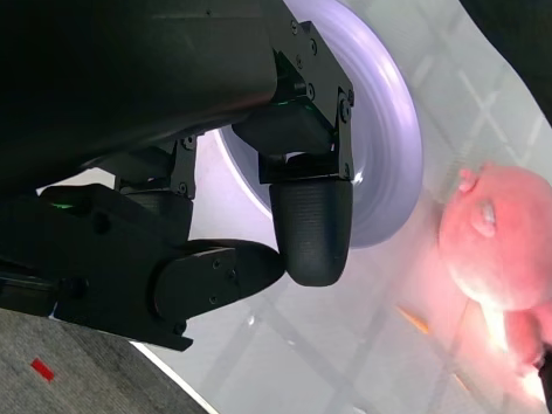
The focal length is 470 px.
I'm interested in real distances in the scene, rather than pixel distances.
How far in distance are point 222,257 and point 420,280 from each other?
31.3 cm

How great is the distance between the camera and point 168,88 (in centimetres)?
7.4

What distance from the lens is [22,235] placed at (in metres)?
0.08

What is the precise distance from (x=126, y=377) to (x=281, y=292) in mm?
736

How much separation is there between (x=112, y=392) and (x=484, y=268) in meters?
0.79

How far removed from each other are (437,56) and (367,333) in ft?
1.03

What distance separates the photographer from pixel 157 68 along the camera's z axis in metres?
0.07

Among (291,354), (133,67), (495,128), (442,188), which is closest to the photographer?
(133,67)

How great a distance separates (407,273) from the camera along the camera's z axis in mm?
390

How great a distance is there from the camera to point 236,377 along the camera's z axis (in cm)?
27.3

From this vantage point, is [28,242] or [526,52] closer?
[28,242]

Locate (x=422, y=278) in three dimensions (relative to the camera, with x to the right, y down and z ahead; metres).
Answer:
(0.128, 0.063, 0.400)

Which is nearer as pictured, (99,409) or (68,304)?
(68,304)

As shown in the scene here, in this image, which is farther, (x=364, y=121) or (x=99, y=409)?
(x=99, y=409)

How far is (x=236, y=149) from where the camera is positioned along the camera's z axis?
0.30 metres

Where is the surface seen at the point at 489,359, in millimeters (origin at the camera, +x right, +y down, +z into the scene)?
(205, 147, 435)

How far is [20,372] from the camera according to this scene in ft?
2.66

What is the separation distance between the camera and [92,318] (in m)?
0.09

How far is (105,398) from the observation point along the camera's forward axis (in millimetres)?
883

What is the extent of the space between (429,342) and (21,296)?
1.200 ft

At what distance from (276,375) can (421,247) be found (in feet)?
0.62

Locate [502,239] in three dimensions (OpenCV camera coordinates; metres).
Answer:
(0.174, 0.025, 0.351)

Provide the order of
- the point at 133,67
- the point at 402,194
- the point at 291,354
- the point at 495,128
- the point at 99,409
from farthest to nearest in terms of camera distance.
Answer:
the point at 99,409 → the point at 495,128 → the point at 402,194 → the point at 291,354 → the point at 133,67
